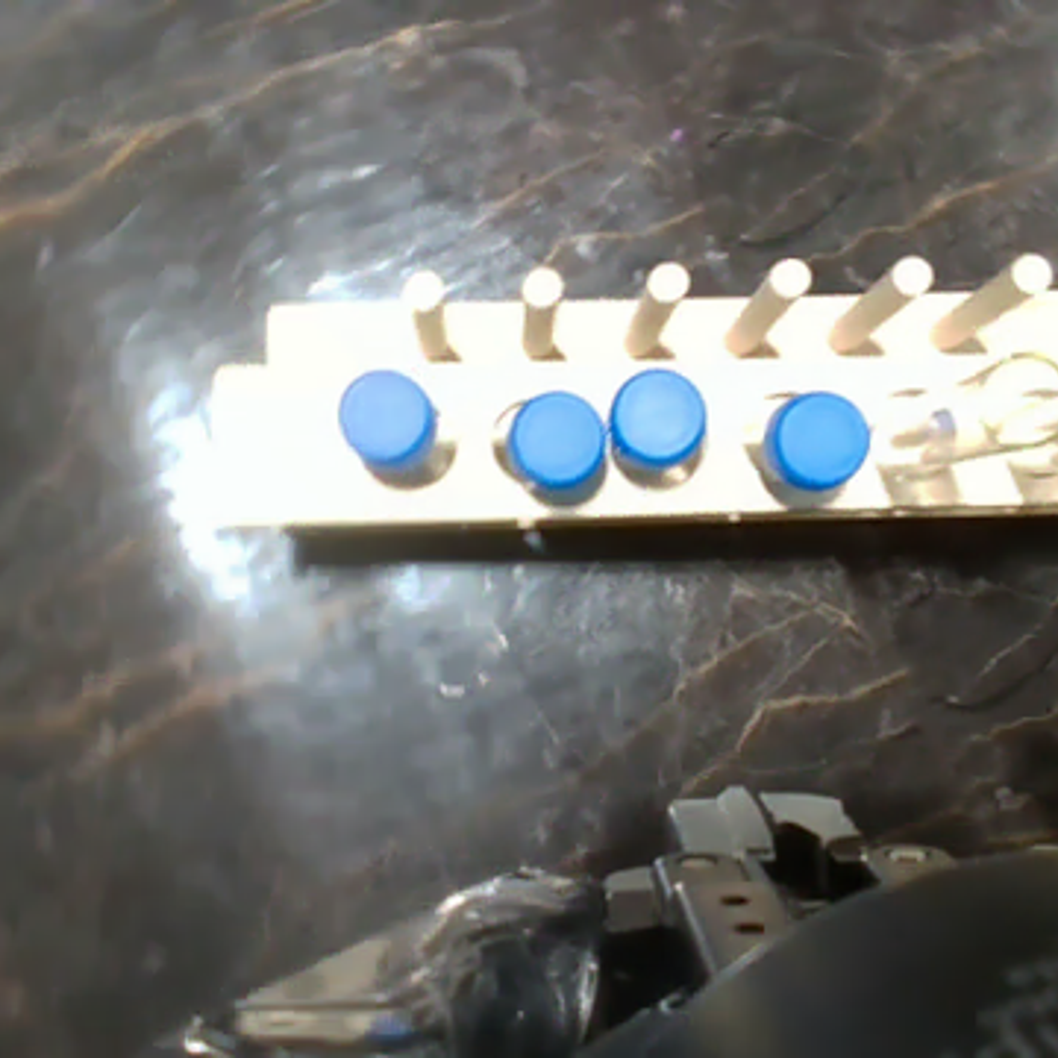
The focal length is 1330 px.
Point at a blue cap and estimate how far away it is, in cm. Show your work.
Pixel: (815, 427)
Opposite edges: (765, 440), (868, 440)
Size in the image = 868 - 765 = 103 px
Actual size ≈ 2.1 cm
Depth = focal length * actual size / size in the image = 1330 * 2.1 / 103 = 27.1 cm
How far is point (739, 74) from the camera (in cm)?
39.4
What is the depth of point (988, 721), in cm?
38.6
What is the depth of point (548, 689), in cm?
38.3
